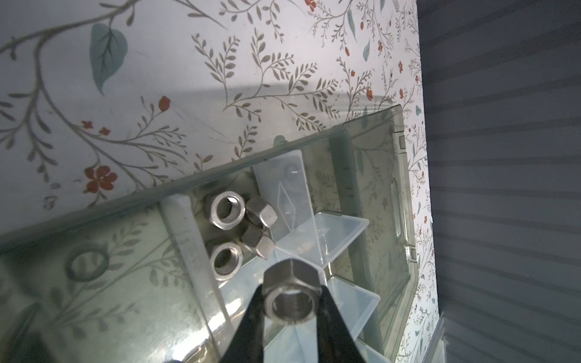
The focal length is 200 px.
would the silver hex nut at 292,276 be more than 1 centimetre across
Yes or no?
yes

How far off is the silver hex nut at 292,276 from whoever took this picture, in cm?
Depth: 8.3 centimetres.

